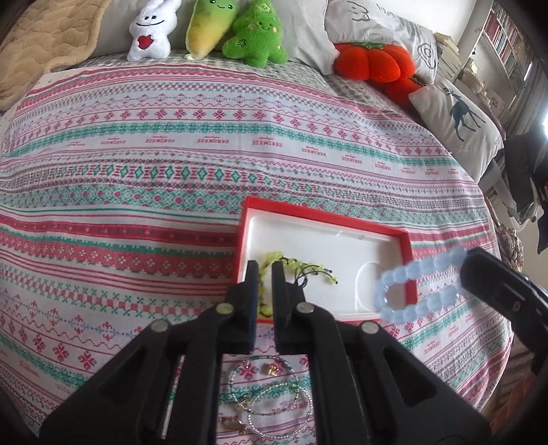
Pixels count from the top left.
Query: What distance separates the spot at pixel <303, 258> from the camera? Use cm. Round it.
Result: 17
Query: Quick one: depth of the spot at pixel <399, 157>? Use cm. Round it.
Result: 35
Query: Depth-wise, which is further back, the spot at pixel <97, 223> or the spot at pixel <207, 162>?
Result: spot at pixel <207, 162>
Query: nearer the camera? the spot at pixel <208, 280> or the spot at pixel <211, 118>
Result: spot at pixel <208, 280>
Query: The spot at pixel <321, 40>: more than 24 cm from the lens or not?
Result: yes
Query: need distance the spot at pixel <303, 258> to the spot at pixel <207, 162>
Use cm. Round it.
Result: 15
